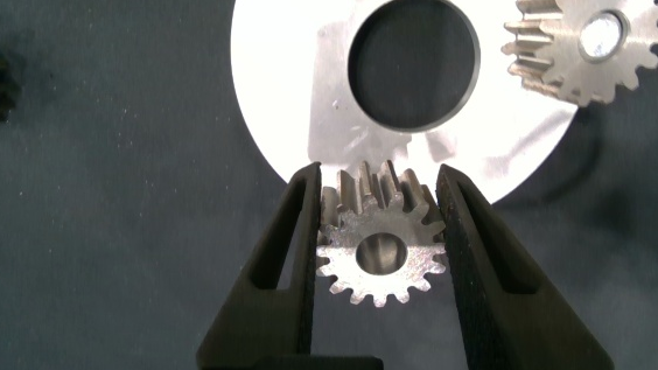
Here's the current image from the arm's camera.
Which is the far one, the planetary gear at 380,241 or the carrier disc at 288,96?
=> the carrier disc
